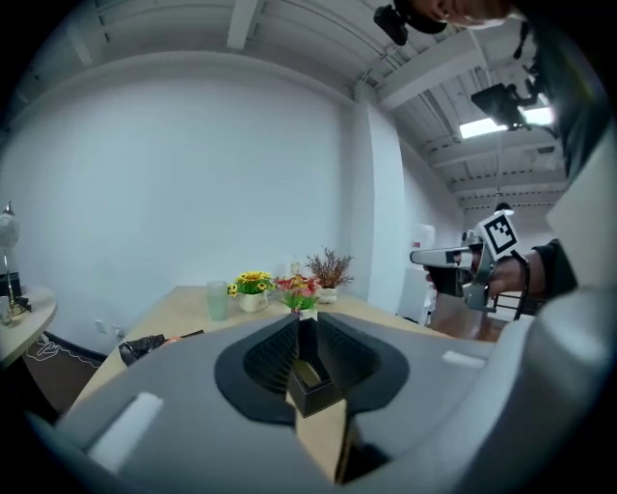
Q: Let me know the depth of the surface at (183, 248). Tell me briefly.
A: Its depth is about 72.3 centimeters.
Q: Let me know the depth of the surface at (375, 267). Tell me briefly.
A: Its depth is about 109.7 centimeters.
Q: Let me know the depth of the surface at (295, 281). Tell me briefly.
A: Its depth is about 50.3 centimeters.
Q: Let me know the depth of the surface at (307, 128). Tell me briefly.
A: Its depth is about 104.3 centimeters.
